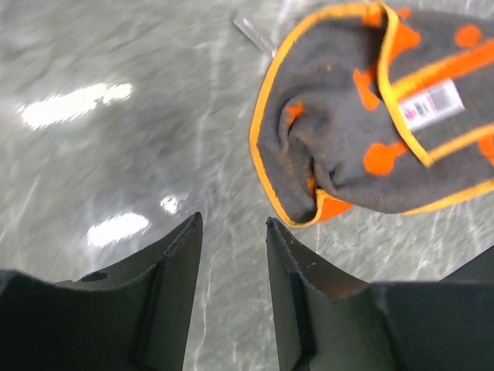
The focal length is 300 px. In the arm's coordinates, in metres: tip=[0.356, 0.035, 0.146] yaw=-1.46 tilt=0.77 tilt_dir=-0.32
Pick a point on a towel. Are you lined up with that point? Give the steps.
Towel: pixel (373, 117)
Where the gripper would land, going straight down: (184, 179)
Error right in the image ≈ 0.177 m
Error up in the image ≈ 0.056 m
Image right, in the arm's axes = (cos(yaw), sin(yaw)) = (cos(-1.46), sin(-1.46)) = (0.111, -0.994)
Image up, in the arm's axes = (-sin(yaw), cos(yaw)) = (0.994, 0.111)
Move = error right × image right + error up × image up = 0.177 × (0.111, -0.994) + 0.056 × (0.994, 0.111) = (0.075, -0.170) m
Target = tip + move = (0.356, 0.035) + (0.075, -0.170) = (0.431, -0.135) m
Distance to move = √(0.075² + (-0.170)²) = 0.186 m
Lined up (within 0.02 m)? 0.186 ≥ 0.02, so no
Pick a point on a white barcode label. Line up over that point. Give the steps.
White barcode label: pixel (436, 103)
Where the gripper would land, going straight down: (184, 179)
Error right in the image ≈ 0.226 m
Error up in the image ≈ 0.069 m
Image right, in the arm's axes = (cos(yaw), sin(yaw)) = (cos(-1.46), sin(-1.46)) = (0.111, -0.994)
Image up, in the arm's axes = (-sin(yaw), cos(yaw)) = (0.994, 0.111)
Move = error right × image right + error up × image up = 0.226 × (0.111, -0.994) + 0.069 × (0.994, 0.111) = (0.094, -0.217) m
Target = tip + move = (0.356, 0.035) + (0.094, -0.217) = (0.450, -0.182) m
Distance to move = √(0.094² + (-0.217)²) = 0.236 m
Lined up to begin with (within 0.02 m)? 0.236 ≥ 0.02, so no
